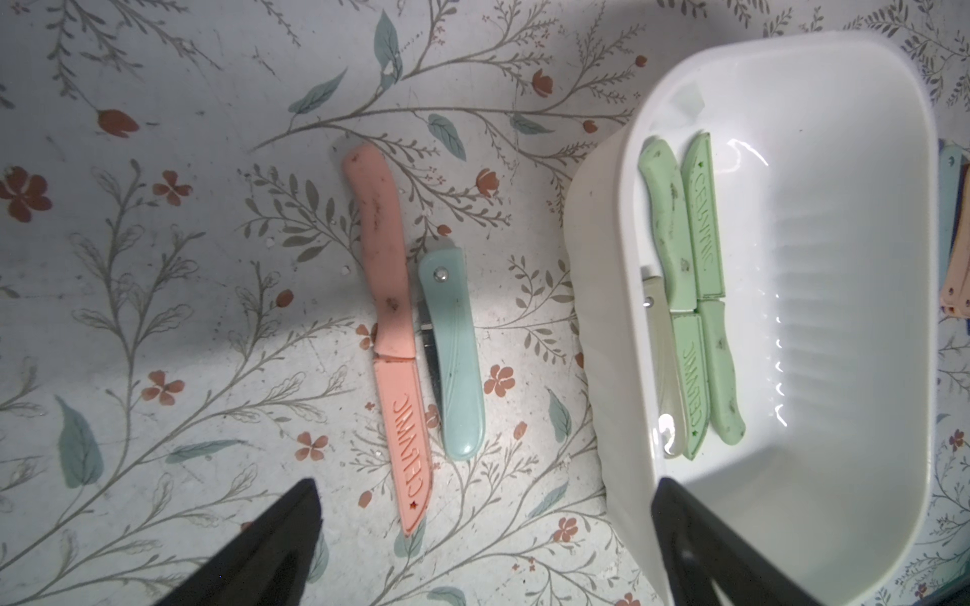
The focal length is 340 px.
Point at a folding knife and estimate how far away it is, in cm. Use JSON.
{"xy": [454, 356], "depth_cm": 15.8}
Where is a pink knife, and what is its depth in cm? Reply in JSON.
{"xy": [388, 295], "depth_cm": 14.8}
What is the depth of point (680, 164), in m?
0.188
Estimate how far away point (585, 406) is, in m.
0.191
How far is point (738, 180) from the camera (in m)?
0.198
